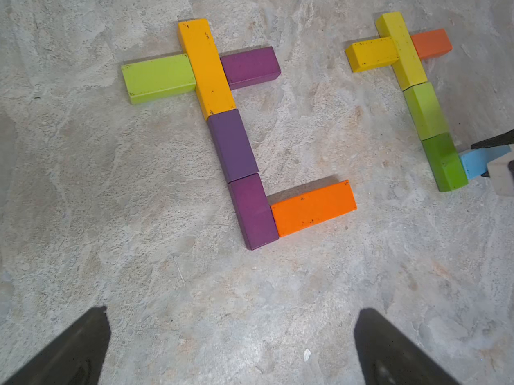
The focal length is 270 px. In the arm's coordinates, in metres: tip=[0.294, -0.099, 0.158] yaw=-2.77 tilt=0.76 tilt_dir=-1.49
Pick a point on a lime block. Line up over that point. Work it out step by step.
Lime block: pixel (425, 108)
Spot straight below the gripper: (190, 271)
Offset right in the image ≈ 0.261 m
Offset up in the image ≈ 0.159 m
Image right, in the arm's axes = (cos(yaw), sin(yaw)) = (cos(-2.77), sin(-2.77)) = (-0.932, -0.363)
Image up, in the arm's axes = (-sin(yaw), cos(yaw)) = (0.363, -0.932)
Move = offset right × image right + offset up × image up = 0.261 × (-0.932, -0.363) + 0.159 × (0.363, -0.932) = (-0.186, -0.243) m
Goal = tip + move = (0.294, -0.099) + (-0.186, -0.243) = (0.108, -0.342) m
Length of the move = √((-0.186)² + (-0.243)²) = 0.306 m
Already lined up (within 0.02 m)? 0.306 ≥ 0.02, so no
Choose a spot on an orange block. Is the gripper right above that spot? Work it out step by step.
Orange block: pixel (431, 43)
Spot straight below the gripper: (190, 271)
Offset right in the image ≈ 0.282 m
Offset up in the image ≈ 0.242 m
Image right, in the arm's axes = (cos(yaw), sin(yaw)) = (cos(-2.77), sin(-2.77)) = (-0.932, -0.363)
Image up, in the arm's axes = (-sin(yaw), cos(yaw)) = (0.363, -0.932)
Move = offset right × image right + offset up × image up = 0.282 × (-0.932, -0.363) + 0.242 × (0.363, -0.932) = (-0.175, -0.328) m
Goal = tip + move = (0.294, -0.099) + (-0.175, -0.328) = (0.119, -0.427) m
Length of the move = √((-0.175)² + (-0.328)²) = 0.372 m
Lined up (within 0.02 m)? 0.372 ≥ 0.02, so no
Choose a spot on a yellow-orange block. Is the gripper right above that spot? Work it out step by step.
Yellow-orange block: pixel (206, 68)
Spot straight below the gripper: (190, 271)
Offset right in the image ≈ 0.005 m
Offset up in the image ≈ 0.168 m
Image right, in the arm's axes = (cos(yaw), sin(yaw)) = (cos(-2.77), sin(-2.77)) = (-0.932, -0.363)
Image up, in the arm's axes = (-sin(yaw), cos(yaw)) = (0.363, -0.932)
Move = offset right × image right + offset up × image up = 0.005 × (-0.932, -0.363) + 0.168 × (0.363, -0.932) = (0.056, -0.158) m
Goal = tip + move = (0.294, -0.099) + (0.056, -0.158) = (0.350, -0.257) m
Length of the move = √(0.056² + (-0.158)²) = 0.168 m
Lined up (within 0.02 m)? 0.168 ≥ 0.02, so no
